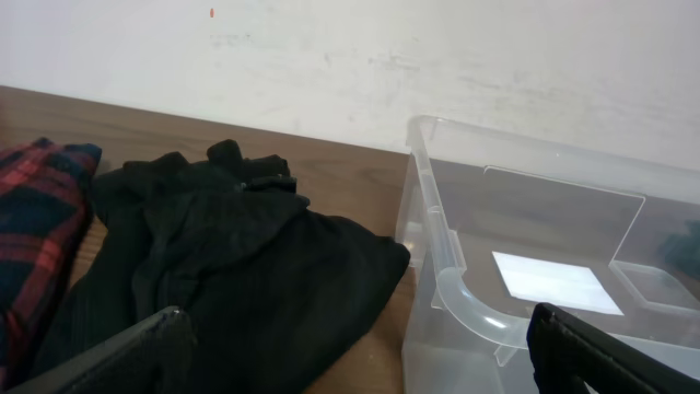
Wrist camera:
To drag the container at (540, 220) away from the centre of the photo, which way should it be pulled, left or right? Right.
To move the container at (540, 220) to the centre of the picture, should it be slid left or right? Left.
